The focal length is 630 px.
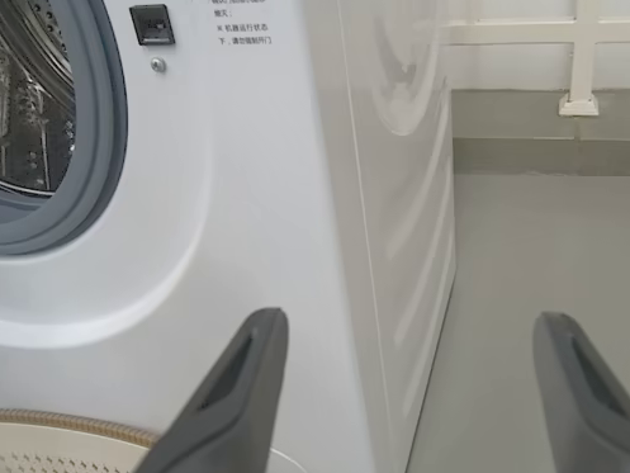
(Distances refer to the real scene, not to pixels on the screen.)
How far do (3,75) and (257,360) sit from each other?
1.897 feet

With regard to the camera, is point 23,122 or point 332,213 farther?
point 23,122

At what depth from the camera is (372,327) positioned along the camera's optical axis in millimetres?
434

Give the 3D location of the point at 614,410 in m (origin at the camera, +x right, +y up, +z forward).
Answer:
(0.041, -0.024, 0.083)

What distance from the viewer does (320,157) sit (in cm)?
33.5

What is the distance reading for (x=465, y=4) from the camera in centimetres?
106.4

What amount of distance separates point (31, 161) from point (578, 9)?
0.850 m

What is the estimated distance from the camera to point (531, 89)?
3.743 ft

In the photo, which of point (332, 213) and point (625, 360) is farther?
point (625, 360)

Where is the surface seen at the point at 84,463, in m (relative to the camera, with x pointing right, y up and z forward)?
(-0.194, -0.193, 0.560)

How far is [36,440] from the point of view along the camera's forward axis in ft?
1.854

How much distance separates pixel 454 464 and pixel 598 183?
0.601 meters

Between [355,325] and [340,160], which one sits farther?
[355,325]

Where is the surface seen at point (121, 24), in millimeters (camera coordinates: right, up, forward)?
(-104, 114, 349)

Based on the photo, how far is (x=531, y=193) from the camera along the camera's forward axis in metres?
0.997

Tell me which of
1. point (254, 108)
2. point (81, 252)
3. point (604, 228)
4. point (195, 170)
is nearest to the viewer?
point (254, 108)

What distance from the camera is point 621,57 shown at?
42.65 inches

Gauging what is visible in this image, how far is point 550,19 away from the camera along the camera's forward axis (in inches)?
40.24

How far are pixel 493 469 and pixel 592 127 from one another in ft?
2.182

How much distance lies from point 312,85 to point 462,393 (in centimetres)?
45.3

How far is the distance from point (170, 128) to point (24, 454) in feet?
1.187

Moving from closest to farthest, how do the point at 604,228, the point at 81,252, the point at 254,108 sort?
the point at 254,108 → the point at 81,252 → the point at 604,228

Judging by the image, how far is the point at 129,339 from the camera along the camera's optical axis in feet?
1.546
